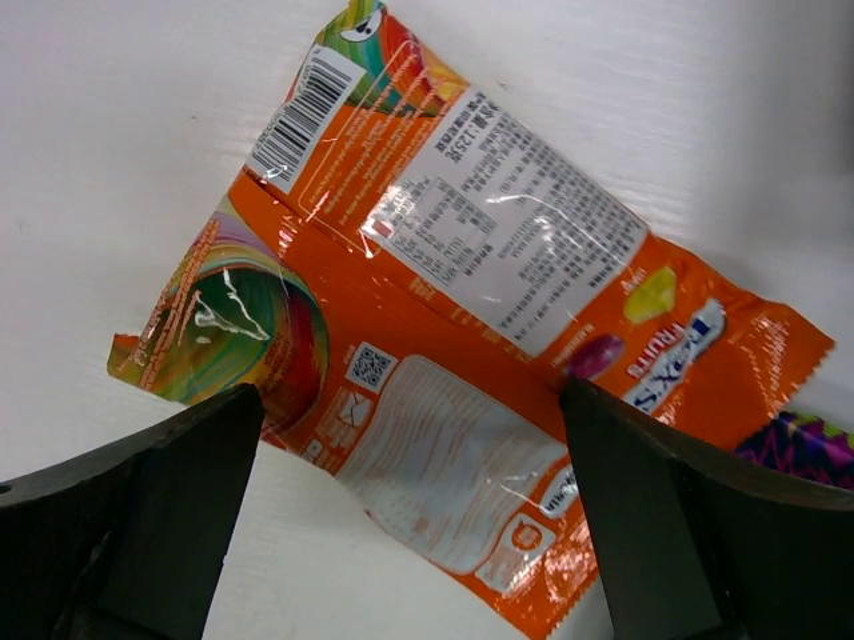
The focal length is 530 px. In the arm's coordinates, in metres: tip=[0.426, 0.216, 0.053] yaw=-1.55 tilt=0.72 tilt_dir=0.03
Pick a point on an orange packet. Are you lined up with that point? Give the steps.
Orange packet: at (447, 300)
Going straight down, the gripper lands at: (411, 391)
Gap right in the image: about 0.011 m
Gap up in the image: about 0.026 m
Image right, in the arm's axes = (cos(yaw), sin(yaw)) = (cos(-1.55), sin(-1.55)) = (0.021, -1.000)
Image up, in the arm's axes = (-sin(yaw), cos(yaw)) = (1.000, 0.021)
Move = gap right * image right + gap up * image up = 0.011 * (0.021, -1.000) + 0.026 * (1.000, 0.021) = (0.026, -0.010) m
Target = tip + move = (0.426, 0.216) + (0.026, -0.010) = (0.452, 0.206) m
Length of the move = sqrt(0.026^2 + (-0.010)^2) = 0.028 m
Lined up (within 0.02 m)? 0.028 >= 0.02, so no
